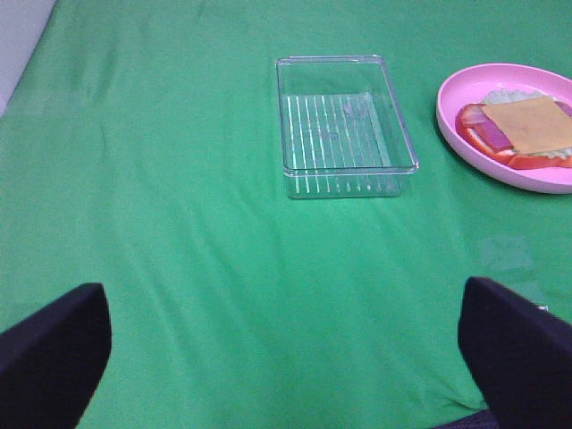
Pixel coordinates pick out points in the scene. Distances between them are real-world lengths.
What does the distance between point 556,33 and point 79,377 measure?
2.629 feet

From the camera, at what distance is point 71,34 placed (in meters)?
0.646

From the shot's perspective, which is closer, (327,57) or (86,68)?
(327,57)

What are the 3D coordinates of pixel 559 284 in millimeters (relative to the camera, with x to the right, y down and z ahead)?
(252, 82, 407)

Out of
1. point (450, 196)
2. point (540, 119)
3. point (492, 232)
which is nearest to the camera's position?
point (492, 232)

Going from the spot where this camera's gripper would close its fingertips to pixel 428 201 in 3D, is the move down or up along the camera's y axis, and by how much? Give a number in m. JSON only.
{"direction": "up", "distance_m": 0.025}

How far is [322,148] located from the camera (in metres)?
0.510

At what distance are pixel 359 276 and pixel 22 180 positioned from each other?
35.9 centimetres

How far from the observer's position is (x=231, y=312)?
379 mm

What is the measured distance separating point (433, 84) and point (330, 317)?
0.370m

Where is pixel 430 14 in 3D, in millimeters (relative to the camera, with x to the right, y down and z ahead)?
(234, -289, 714)

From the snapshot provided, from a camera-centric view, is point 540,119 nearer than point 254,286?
No

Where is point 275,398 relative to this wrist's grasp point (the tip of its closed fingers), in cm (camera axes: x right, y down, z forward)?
(-0.6, 12.3, 21.6)

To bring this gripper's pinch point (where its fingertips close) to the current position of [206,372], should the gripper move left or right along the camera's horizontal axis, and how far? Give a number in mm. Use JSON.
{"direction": "left", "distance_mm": 61}

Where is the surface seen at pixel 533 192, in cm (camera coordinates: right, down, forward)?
(26.7, -0.3, 47.7)

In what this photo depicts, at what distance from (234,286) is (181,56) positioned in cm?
36.9

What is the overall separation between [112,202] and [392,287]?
28.8 cm

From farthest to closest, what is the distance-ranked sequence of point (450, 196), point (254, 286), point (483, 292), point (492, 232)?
1. point (450, 196)
2. point (492, 232)
3. point (254, 286)
4. point (483, 292)

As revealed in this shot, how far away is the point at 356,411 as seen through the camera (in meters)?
0.333

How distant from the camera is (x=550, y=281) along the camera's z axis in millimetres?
409

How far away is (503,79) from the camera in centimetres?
57.6

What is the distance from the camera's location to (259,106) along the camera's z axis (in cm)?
55.5

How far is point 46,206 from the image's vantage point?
1.461 ft

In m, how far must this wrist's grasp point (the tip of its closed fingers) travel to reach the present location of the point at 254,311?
0.270

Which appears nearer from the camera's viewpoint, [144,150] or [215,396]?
[215,396]

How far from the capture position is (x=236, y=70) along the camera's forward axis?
603 millimetres

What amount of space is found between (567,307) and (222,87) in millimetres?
449
